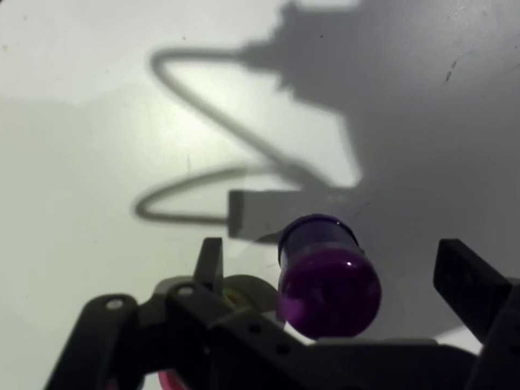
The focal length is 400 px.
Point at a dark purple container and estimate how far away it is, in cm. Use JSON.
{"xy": [332, 293], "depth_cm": 17.2}
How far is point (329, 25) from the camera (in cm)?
19.8
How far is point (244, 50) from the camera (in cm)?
20.3
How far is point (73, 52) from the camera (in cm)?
20.8
